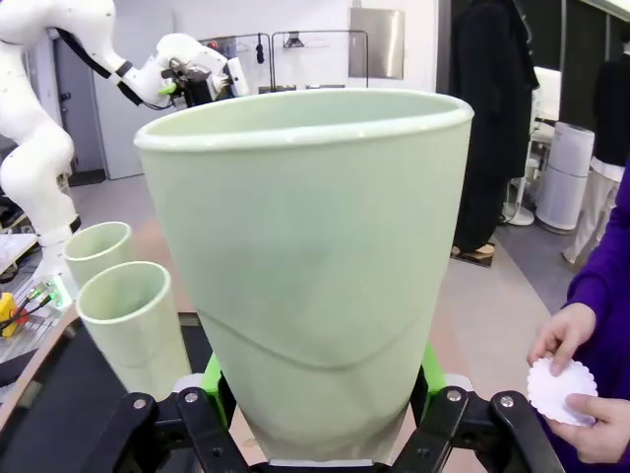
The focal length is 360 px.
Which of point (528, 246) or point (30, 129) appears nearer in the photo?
point (30, 129)

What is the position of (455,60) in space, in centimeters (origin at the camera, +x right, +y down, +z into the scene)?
(84.3, -115.8, 191.9)

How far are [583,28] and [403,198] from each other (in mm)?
4936

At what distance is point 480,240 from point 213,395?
2249mm

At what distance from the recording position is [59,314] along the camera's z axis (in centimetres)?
65.9

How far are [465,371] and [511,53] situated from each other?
68.73 inches

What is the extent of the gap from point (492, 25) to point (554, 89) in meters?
1.207

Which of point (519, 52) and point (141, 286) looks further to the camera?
point (519, 52)

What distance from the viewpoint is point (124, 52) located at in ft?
10.411

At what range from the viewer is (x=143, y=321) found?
246mm

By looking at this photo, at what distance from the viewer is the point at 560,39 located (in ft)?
10.055

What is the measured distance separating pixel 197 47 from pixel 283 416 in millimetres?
764

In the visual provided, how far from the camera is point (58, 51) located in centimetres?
332.3

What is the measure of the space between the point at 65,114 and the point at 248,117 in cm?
533.6

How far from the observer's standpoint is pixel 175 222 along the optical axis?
0.066 metres

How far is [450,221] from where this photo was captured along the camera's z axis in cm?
7.5

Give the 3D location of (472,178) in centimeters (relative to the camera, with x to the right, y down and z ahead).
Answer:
(89.0, -39.4, 194.7)

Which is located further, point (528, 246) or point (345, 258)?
point (528, 246)

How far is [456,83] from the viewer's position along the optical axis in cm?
203.2

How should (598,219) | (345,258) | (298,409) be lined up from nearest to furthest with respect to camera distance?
(345,258) < (298,409) < (598,219)

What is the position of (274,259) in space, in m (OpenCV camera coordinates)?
(-0.008, 0.002, 0.063)

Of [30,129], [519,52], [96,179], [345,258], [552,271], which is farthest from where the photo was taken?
[96,179]

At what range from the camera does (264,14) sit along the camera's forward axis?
3215 millimetres
